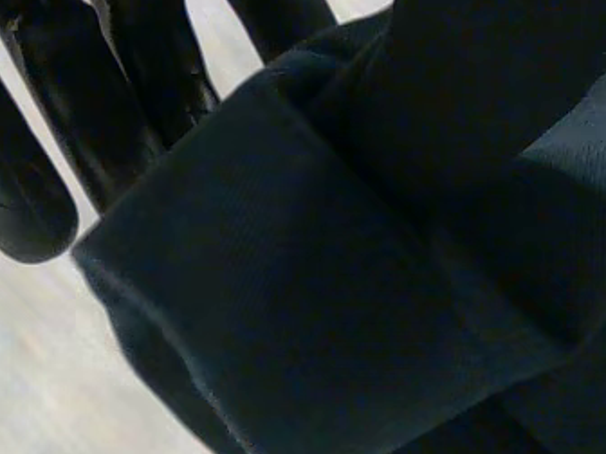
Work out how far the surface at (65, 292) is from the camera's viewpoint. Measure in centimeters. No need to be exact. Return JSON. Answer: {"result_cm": 54}
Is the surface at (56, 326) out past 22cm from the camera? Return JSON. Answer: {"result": true}
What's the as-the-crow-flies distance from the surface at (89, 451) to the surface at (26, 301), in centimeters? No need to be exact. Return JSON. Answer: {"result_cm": 13}
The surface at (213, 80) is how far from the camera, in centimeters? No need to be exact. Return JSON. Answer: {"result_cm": 60}
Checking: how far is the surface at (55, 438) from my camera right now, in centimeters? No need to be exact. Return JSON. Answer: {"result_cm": 53}
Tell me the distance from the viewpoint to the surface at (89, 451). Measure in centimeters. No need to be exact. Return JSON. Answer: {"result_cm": 54}
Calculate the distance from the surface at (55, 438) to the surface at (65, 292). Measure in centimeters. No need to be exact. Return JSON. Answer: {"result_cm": 12}
